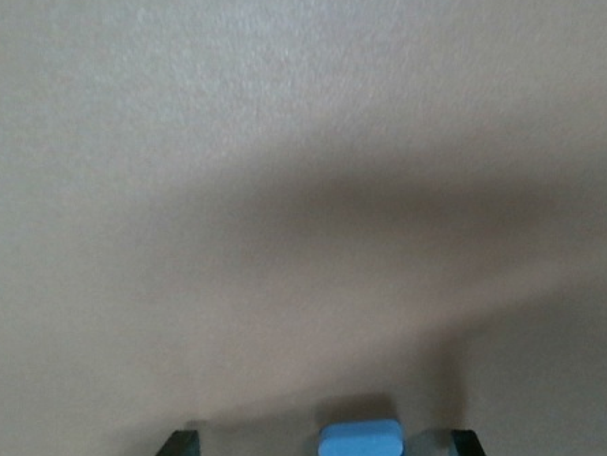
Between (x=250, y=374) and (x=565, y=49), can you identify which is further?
(x=250, y=374)

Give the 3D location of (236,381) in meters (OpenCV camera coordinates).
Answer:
(-0.019, 0.044, 0.152)

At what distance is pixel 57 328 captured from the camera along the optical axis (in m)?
0.155

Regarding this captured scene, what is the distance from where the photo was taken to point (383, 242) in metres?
0.140

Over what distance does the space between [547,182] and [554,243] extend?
0.017m

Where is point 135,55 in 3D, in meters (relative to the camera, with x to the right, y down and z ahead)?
(-0.042, -0.043, 0.138)

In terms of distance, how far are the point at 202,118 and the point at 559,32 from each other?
0.301 ft

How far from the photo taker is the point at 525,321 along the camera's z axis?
0.139 m

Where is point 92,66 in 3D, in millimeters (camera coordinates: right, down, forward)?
(-53, -41, 140)

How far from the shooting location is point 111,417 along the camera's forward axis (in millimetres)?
158

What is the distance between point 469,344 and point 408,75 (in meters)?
0.074

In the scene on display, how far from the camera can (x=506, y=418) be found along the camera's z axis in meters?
0.145

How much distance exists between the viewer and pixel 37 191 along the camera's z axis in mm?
148

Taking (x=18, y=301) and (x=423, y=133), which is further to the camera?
(x=18, y=301)

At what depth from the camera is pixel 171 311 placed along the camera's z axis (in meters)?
0.150

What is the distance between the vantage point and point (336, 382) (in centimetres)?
14.9

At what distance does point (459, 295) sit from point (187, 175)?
7.9 centimetres

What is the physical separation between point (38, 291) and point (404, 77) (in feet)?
0.376

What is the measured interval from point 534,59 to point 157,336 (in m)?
0.124

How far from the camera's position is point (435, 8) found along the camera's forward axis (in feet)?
0.420
